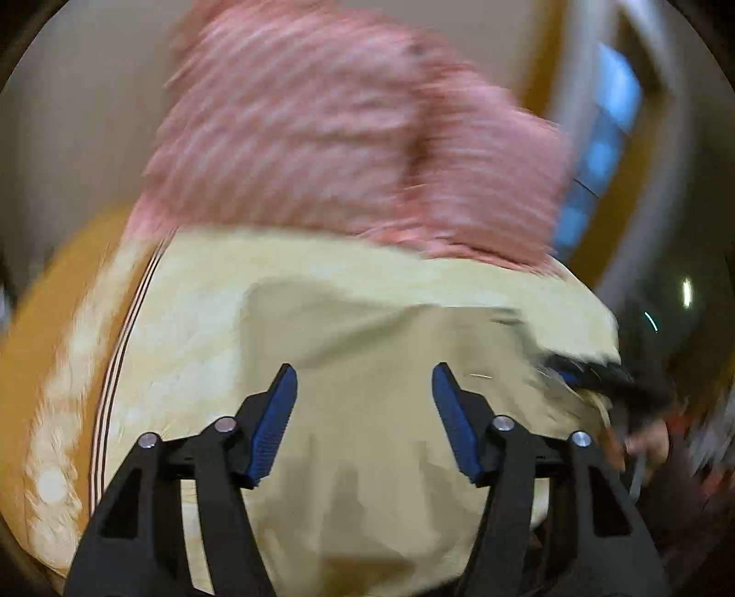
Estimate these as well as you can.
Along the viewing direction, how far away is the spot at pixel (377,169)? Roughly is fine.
I'd estimate 45 centimetres.
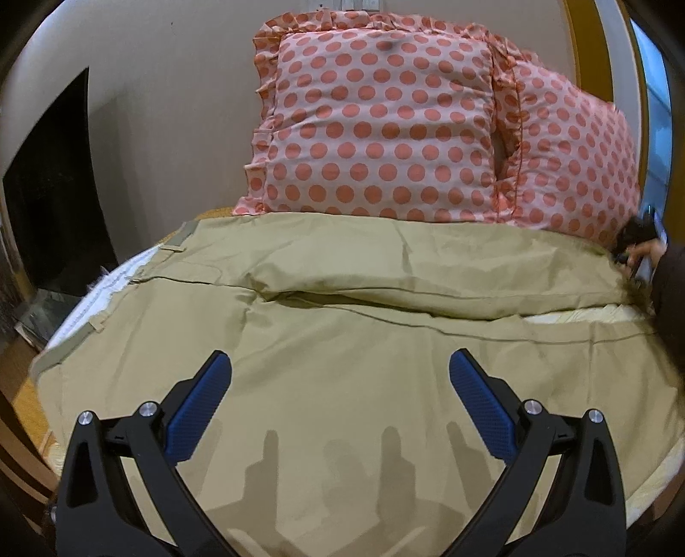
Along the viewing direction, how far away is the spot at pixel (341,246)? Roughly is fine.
I'd estimate 29 centimetres.
